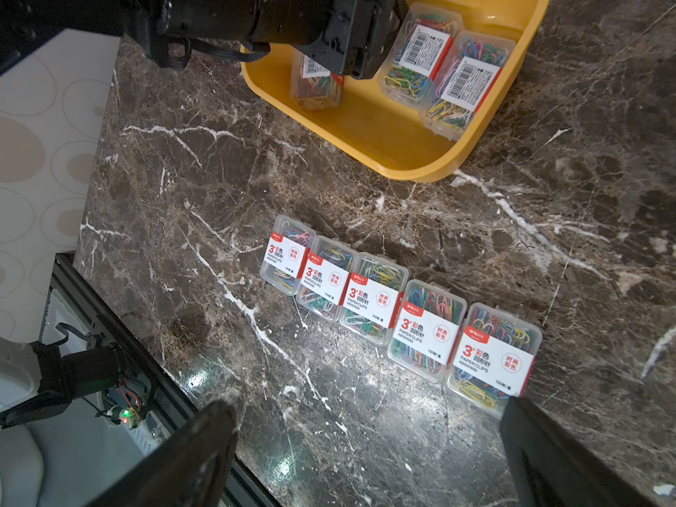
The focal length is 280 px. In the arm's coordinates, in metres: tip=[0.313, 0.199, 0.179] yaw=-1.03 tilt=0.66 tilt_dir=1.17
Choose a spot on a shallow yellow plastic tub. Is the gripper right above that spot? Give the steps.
Shallow yellow plastic tub: pixel (374, 127)
Going straight down, the gripper lands at: (445, 329)
Offset right in the image ≈ -0.068 m
Offset up in the image ≈ 0.172 m
Image right, in the arm's axes = (cos(yaw), sin(yaw)) = (cos(-1.03), sin(-1.03)) = (0.515, -0.857)
Image up, in the arm's axes = (-sin(yaw), cos(yaw)) = (0.857, 0.515)
Move = offset right × image right + offset up × image up = -0.068 × (0.515, -0.857) + 0.172 × (0.857, 0.515) = (0.112, 0.147) m
Goal = tip + move = (0.313, 0.199) + (0.112, 0.147) = (0.425, 0.346) m
Distance to move = √(0.112² + 0.147²) = 0.185 m
Lined up (within 0.02 m)? 0.185 ≥ 0.02, so no
